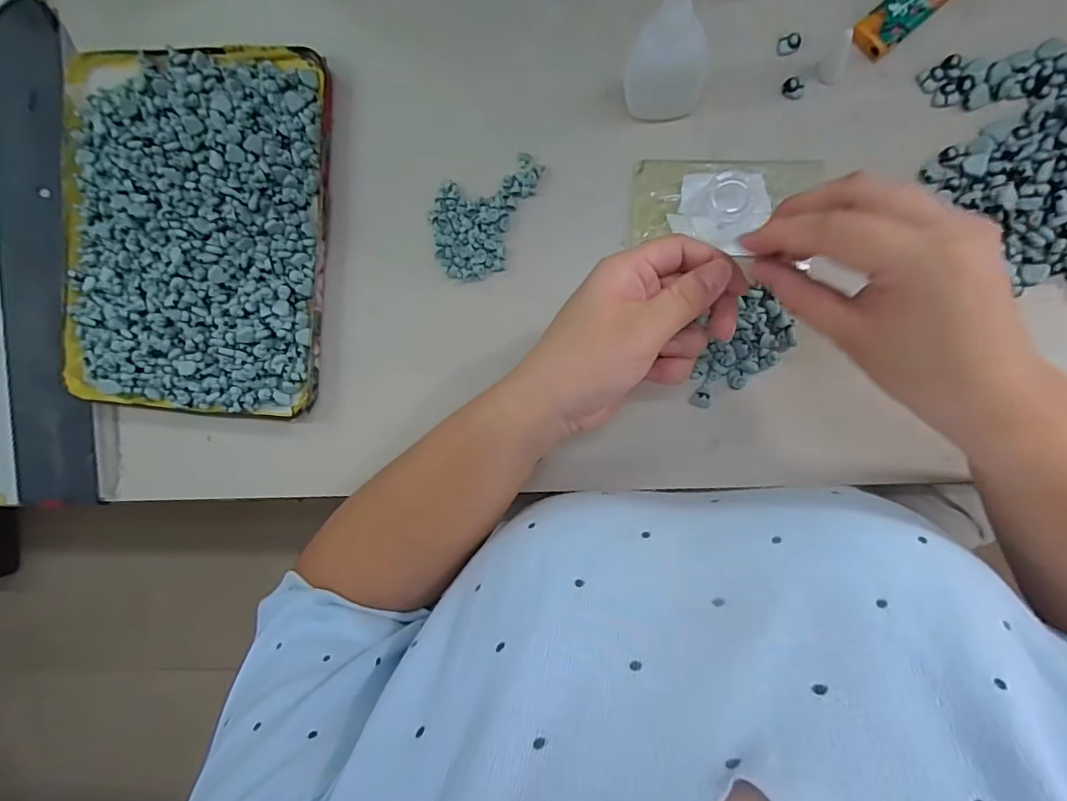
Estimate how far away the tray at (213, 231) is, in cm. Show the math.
Endpoints: (199, 49), (199, 414)
Real span ≈ 25.2 cm
Span in the image = 414 − 49 = 365 px
Focal length ≈ 530 px
Distance from the camera = focal length × real span ÷ span in the image = 530 × 25.2 ÷ 365 = 36.6 cm
